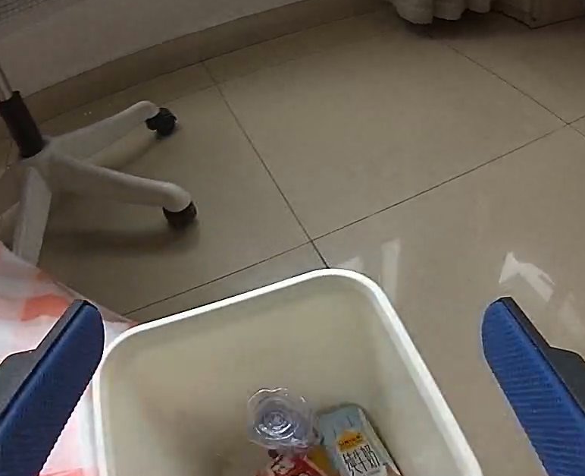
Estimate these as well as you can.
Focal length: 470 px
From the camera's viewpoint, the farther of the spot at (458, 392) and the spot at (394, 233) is the spot at (394, 233).
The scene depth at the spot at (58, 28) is one hundred two centimetres.
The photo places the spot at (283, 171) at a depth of eighty-six centimetres.
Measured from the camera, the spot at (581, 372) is eight centimetres away.
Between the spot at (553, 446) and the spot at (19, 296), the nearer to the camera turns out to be the spot at (553, 446).
